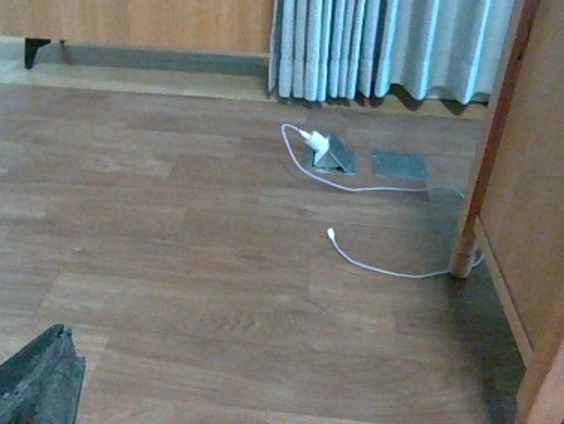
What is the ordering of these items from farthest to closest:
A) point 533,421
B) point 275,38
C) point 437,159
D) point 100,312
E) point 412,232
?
point 275,38
point 437,159
point 412,232
point 100,312
point 533,421

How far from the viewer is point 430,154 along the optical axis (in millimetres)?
1439

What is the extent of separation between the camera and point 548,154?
67.5 cm

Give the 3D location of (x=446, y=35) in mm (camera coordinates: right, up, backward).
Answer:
(442, 475, -1629)

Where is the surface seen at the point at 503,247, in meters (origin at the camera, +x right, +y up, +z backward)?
(0.300, -0.048, -0.818)

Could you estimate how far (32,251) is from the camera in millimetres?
1030

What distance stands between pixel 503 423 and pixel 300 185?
0.653 metres

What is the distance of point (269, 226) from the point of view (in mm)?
1136

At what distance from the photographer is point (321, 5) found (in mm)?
1508

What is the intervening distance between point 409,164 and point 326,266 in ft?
1.493

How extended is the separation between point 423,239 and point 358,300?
23.3 centimetres

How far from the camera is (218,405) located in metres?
0.772

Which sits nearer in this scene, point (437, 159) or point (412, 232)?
point (412, 232)

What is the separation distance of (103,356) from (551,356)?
0.579 metres

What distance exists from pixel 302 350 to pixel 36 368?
0.812 meters

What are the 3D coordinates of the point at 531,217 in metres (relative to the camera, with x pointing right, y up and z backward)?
(0.296, -0.007, -0.717)

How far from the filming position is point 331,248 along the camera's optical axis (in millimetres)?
1087

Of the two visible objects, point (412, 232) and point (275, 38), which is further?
point (275, 38)

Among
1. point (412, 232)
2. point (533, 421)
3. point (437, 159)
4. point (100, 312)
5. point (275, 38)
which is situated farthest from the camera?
point (275, 38)

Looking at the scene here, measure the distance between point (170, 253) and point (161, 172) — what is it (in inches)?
11.49

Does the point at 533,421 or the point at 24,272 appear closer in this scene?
the point at 533,421

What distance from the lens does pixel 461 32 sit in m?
1.621

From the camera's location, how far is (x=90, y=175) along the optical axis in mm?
1262
